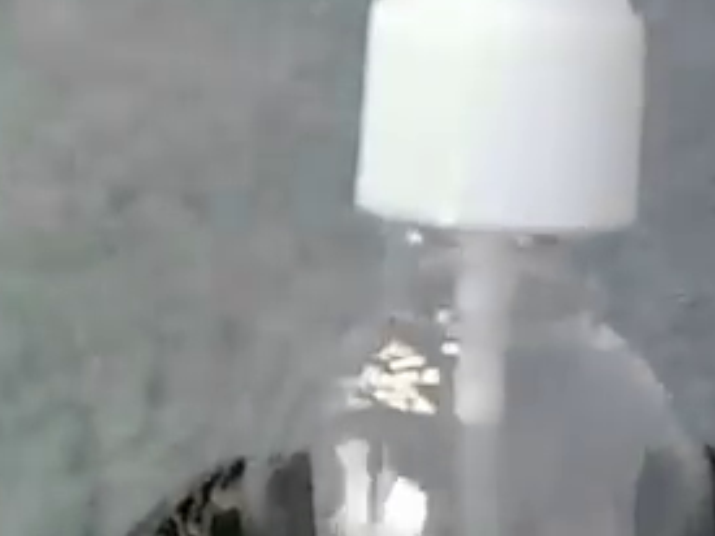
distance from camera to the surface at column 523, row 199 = 0.099 m
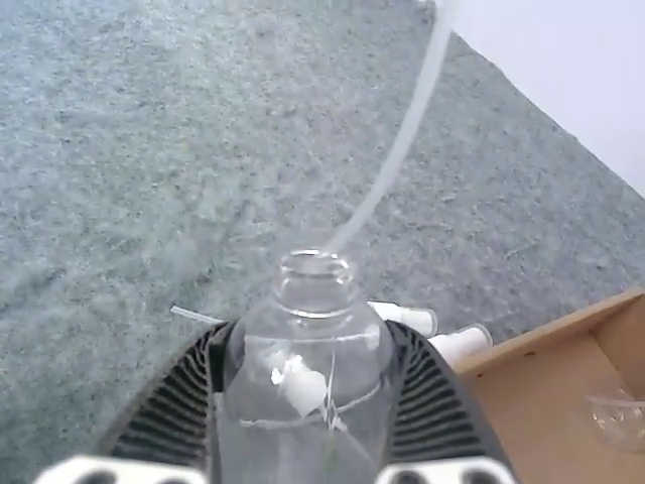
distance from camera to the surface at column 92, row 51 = 0.350 m
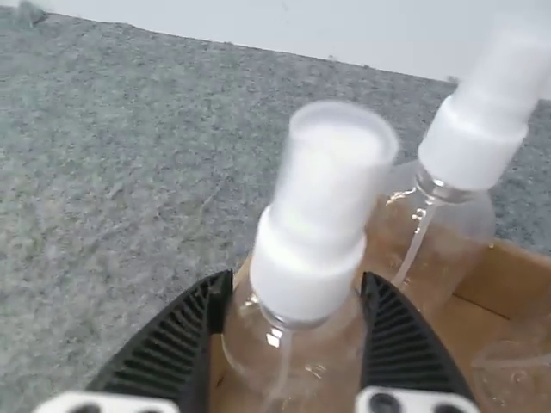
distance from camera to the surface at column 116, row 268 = 0.221 m
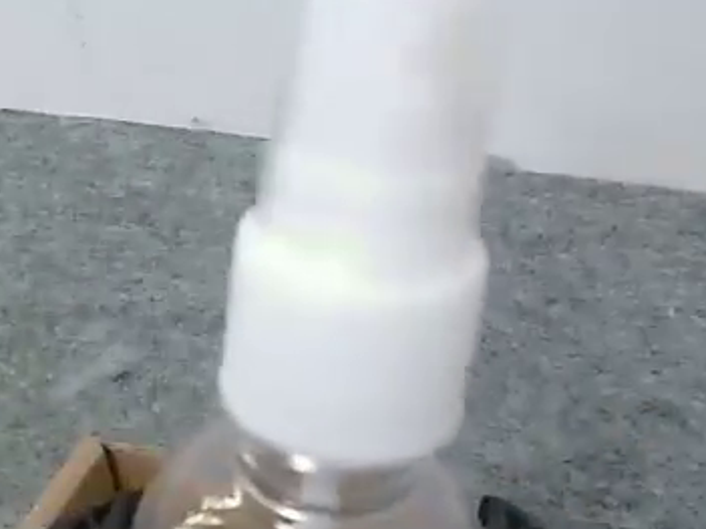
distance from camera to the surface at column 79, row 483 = 0.148 m
